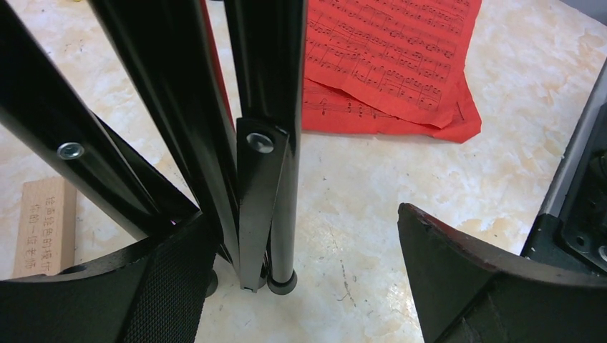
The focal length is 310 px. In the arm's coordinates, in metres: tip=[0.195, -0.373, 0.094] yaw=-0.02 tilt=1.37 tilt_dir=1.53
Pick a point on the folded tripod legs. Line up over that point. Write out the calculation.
Folded tripod legs: pixel (265, 179)
Spot straight below the gripper: (294, 252)
Offset right in the picture ≈ -0.020 m
Offset up in the picture ≈ -0.012 m, after correcting for the viewing angle (in raw pixels, the point is above the landing spot)
Picture right, in the arm's axes = (cos(yaw), sin(yaw)) = (cos(-0.02), sin(-0.02)) = (1.000, -0.020)
Picture up, in the arm's axes = (-sin(yaw), cos(yaw)) = (0.020, 1.000)
Move = offset right × picture right + offset up × picture up = -0.020 × (1.000, -0.020) + (-0.012) × (0.020, 1.000) = (-0.020, -0.012) m
New position = tip + move = (0.195, -0.373) + (-0.020, -0.012) = (0.175, -0.385) m
Length of the move = √((-0.020)² + (-0.012)²) = 0.023 m
Lined up before the move (within 0.02 m)? 0.023 ≥ 0.02, so no
